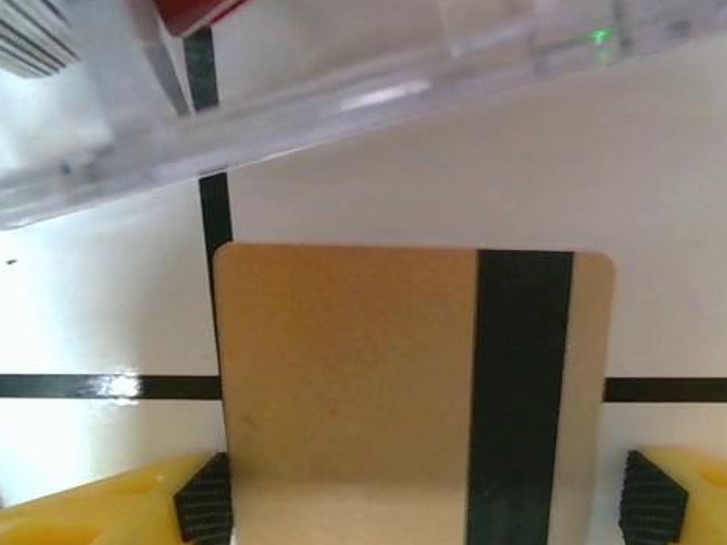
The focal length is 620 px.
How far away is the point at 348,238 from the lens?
0.076 m

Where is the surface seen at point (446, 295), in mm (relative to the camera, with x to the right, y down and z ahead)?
(11, 3, 78)

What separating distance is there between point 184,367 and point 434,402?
0.034 meters

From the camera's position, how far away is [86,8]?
0.233 ft

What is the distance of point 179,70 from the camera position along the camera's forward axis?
72mm

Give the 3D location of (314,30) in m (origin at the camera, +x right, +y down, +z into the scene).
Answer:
(-0.005, -0.027, 0.069)

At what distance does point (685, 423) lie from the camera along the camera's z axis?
79 mm

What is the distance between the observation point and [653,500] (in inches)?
3.13

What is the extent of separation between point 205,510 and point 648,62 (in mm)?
80

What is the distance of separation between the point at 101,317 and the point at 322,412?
3.2 cm

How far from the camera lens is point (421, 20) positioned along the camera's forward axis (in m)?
0.068

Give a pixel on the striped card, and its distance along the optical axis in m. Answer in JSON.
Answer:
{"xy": [368, 392], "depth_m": 0.084}

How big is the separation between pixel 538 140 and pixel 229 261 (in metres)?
0.041

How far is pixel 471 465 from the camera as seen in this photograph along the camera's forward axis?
0.086 meters

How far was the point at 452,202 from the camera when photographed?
0.074m
